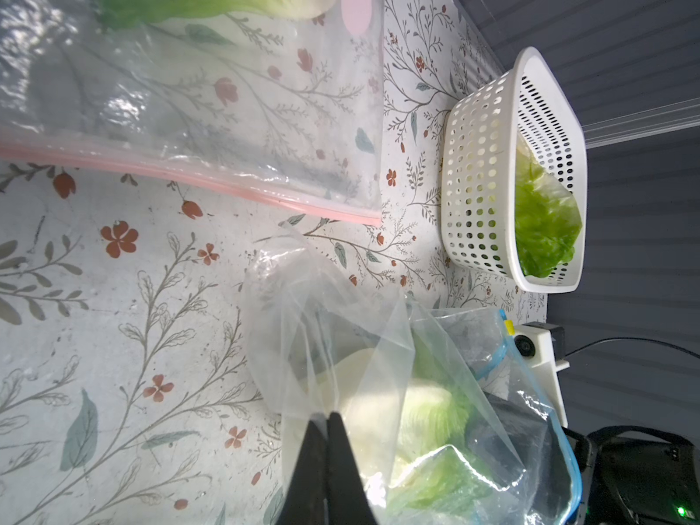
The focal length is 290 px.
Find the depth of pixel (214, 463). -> ~17.9 centimetres
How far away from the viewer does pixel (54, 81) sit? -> ~12.0 centimetres
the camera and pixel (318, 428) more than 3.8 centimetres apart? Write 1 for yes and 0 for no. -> 1
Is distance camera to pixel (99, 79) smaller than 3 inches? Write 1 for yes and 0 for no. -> 0
